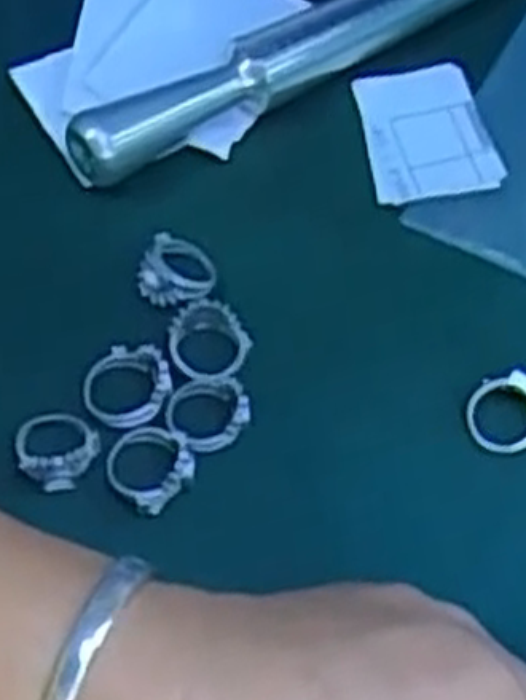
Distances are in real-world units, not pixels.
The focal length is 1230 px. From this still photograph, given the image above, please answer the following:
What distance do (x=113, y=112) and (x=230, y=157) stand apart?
0.130ft

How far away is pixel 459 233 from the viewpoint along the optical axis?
1.189ft

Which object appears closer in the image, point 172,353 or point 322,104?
point 172,353

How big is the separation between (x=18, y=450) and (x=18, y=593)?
8.3 cm

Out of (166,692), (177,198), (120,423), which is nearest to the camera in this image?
(166,692)

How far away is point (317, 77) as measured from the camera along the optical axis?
391 mm

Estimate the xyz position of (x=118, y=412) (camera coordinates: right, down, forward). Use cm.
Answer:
(-3.9, 1.7, 32.7)

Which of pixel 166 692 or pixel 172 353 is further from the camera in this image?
pixel 172 353

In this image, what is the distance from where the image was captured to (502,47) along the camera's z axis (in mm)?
409

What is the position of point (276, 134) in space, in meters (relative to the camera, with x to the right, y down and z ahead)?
(0.004, -0.067, 0.389)

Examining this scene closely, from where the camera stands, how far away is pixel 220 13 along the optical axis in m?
0.400

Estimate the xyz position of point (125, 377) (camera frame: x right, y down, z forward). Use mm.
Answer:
(-37, 7, 332)

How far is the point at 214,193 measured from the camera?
14.67 inches

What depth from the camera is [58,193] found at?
375 mm

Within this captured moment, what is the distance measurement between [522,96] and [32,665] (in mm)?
250

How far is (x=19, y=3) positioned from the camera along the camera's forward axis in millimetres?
410

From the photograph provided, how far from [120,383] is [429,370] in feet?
0.277

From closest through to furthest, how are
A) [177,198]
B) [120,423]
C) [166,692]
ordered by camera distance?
[166,692], [120,423], [177,198]

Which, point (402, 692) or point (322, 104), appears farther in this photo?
point (322, 104)

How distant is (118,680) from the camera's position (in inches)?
8.88

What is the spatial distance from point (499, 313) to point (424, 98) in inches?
3.38

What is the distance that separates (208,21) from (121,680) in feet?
0.780

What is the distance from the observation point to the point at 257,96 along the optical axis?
385 millimetres
